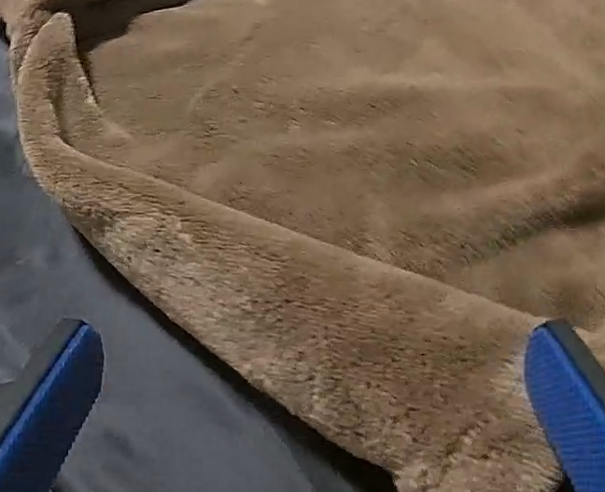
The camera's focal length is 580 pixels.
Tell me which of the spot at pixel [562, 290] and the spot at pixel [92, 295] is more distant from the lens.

the spot at pixel [92, 295]

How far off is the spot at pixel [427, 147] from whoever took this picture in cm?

approximately 21.0cm

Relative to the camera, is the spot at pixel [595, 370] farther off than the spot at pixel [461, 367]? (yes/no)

no

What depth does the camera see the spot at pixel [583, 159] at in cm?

approximately 18.0cm

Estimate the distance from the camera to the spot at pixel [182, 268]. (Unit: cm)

approximately 18.6cm

